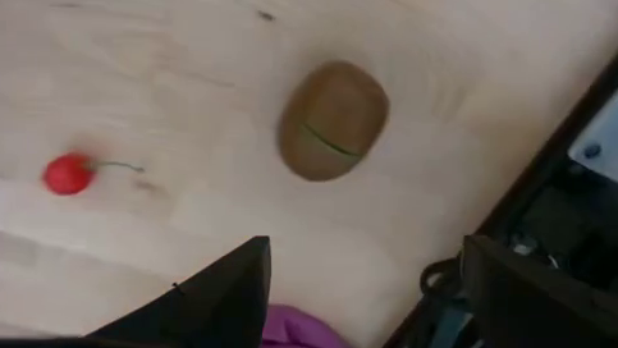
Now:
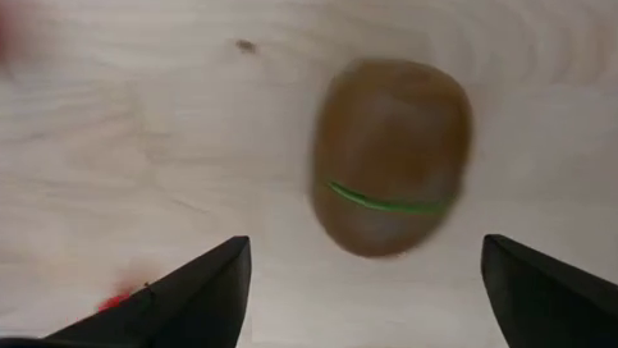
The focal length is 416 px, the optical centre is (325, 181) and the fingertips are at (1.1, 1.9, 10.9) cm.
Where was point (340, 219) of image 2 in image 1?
[296, 149]
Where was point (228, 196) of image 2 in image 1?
[207, 109]
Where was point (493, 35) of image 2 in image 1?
[408, 75]
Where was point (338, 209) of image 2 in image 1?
[298, 143]
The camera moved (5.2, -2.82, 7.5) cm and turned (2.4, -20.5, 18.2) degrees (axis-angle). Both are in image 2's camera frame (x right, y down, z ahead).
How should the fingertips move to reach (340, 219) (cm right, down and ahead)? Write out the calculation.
In image 1: (296, 149)
Lens distortion: small
Corrected for the turn = (296, 149) rotated by (-2.4, 20.5, -18.2) degrees = (439, 152)
Parallax in x = 439 − 340 = 99 px
Pixels from centre = 439 − 325 = 114 px
Depth = (focal length × move right − pixels from centre × move ahead) / parallax = (416 × 5.2 − 114 × 7.5) / 99 = (2163.2 − 855) / 99 = 1308.2 / 99 = 13.2 cm
Right of the camera = (x − centre x) × depth / focal length = (340 − 325) × 13.2 / 416 = 0.5 cm
Down from the camera = (y − centre y) × depth / focal length = (219 − 181) × 13.2 / 416 = 1.2 cm
From the fingertips = (right, down, depth) − fingertips = (0.5, 1.2, 13.2) − (1.1, 1.9, 10.9) = (-0.6, -0.7, 2.3) cm
Is that point where the fingertips would close? no
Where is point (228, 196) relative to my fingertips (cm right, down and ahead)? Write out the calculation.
In image 1: (207, 109)
Lens distortion: small
Corrected for the turn = (207, 109) rotated by (-2.4, 20.5, -18.2) degrees = (344, 145)
Parallax in x = 344 − 228 = 116 px
Pixels from centre = 344 − 325 = 19 px
Depth = (focal length × move right − pixels from centre × move ahead) / parallax = (416 × 5.2 − 19 × 7.5) / 116 = (2163.2 − 142.5) / 116 = 2020.7 / 116 = 17.4 cm
Right of the camera = (x − centre x) × depth / focal length = (228 − 325) × 17.4 / 416 = -4.1 cm
Down from the camera = (y − centre y) × depth / focal length = (196 − 181) × 17.4 / 416 = 0.6 cm
From the fingertips = (right, down, depth) − fingertips = (-4.1, 0.6, 17.4) − (1.1, 1.9, 10.9) = (-5.2, -1.3, 6.5) cm
Is that point where the fingertips would close? no
